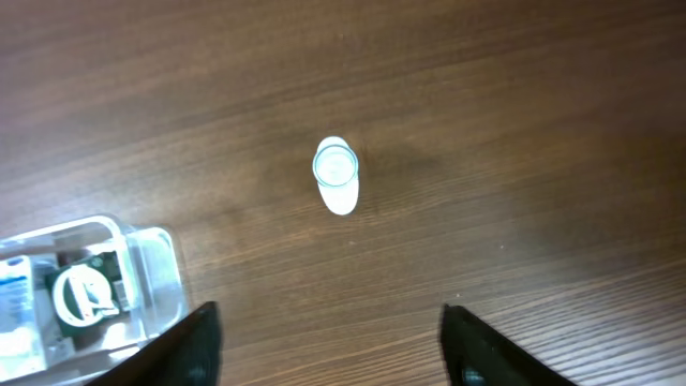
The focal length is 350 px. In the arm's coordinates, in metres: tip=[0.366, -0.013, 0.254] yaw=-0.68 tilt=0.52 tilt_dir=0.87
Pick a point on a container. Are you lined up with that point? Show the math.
Container: at (93, 235)
Where the gripper would land: (337, 250)
Offset right in the image: about -0.257 m
Offset up in the image: about 0.014 m
Image right, in the arm's axes = (cos(yaw), sin(yaw)) = (cos(-0.68), sin(-0.68)) = (0.778, -0.629)
Image up, in the arm's axes = (-sin(yaw), cos(yaw)) = (0.629, 0.778)
Move = offset right * image right + offset up * image up = -0.257 * (0.778, -0.629) + 0.014 * (0.629, 0.778) = (-0.191, 0.173) m
New position = tip + move = (0.366, -0.013) + (-0.191, 0.173) = (0.175, 0.160) m
Distance to move = sqrt((-0.191)^2 + 0.173^2) = 0.258 m
Lined up (within 0.02 m)? 0.258 >= 0.02, so no
